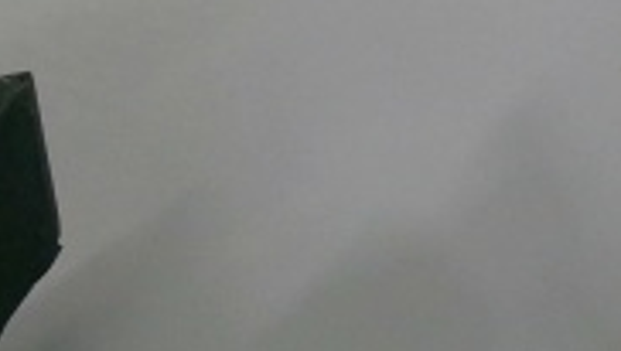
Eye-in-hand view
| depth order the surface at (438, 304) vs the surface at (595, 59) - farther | surface at (595, 59) |
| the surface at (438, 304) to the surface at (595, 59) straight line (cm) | 7 |
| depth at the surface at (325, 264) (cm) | 12 |
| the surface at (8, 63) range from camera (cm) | 13 |
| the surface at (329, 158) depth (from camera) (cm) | 13 |
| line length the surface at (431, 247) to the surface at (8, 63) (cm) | 8 |
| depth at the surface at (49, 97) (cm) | 13 |
